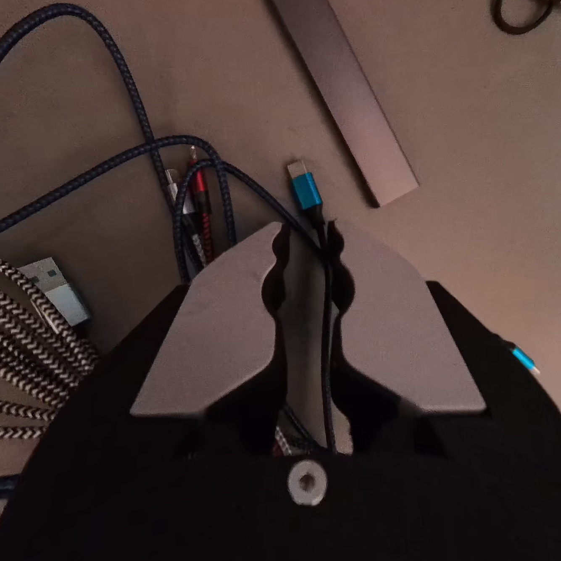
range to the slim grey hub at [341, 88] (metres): 0.138
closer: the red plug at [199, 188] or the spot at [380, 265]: spot at [380, 265]
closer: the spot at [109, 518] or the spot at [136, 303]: spot at [109, 518]
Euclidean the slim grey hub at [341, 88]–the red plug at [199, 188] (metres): 0.075
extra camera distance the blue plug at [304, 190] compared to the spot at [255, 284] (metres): 0.043
